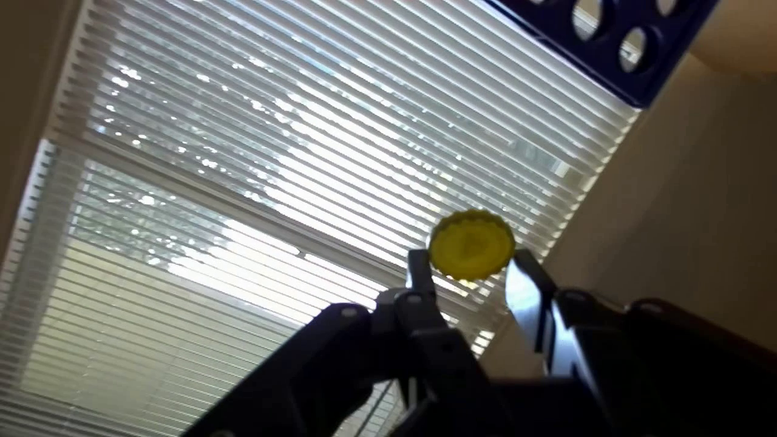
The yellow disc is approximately 3.1 centimetres in width.
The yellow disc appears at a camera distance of 15.6 centimetres.
